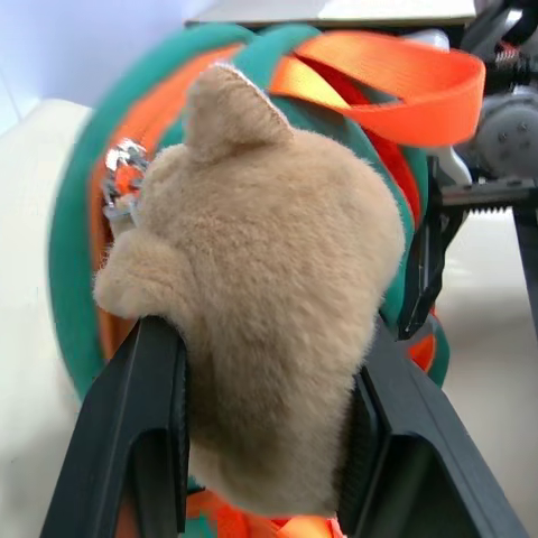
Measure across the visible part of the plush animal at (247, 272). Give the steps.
Real span ≈ 6.5 cm
Edge pixels: (195, 475), (287, 121)
Span in pixels = sqrt((287 - 195)^2 + (475 - 121)^2) = 366 px
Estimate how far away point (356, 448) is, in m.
0.065
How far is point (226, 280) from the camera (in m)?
0.070
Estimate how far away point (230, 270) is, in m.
0.070
